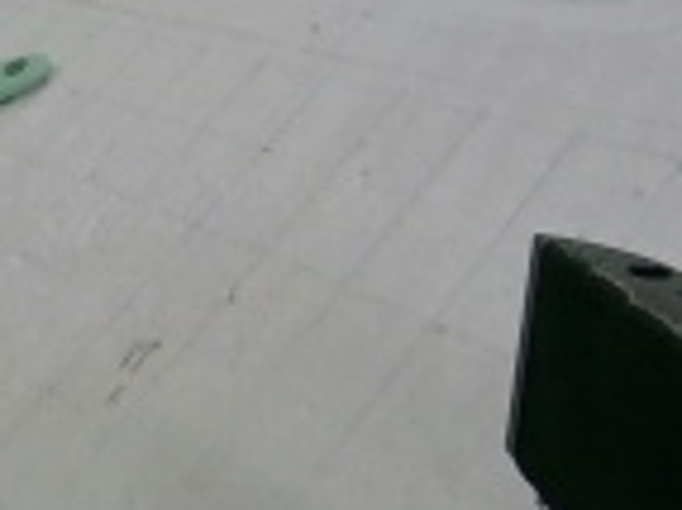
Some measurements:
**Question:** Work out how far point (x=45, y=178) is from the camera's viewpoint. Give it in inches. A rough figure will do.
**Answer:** 10in

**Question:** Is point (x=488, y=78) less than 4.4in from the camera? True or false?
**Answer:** False

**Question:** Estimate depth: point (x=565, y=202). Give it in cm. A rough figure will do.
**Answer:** 20cm

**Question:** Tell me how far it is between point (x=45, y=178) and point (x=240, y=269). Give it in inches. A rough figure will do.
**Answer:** 3in

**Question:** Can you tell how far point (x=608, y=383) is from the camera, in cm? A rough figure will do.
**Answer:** 9cm

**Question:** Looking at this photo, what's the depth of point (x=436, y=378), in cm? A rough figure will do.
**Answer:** 18cm

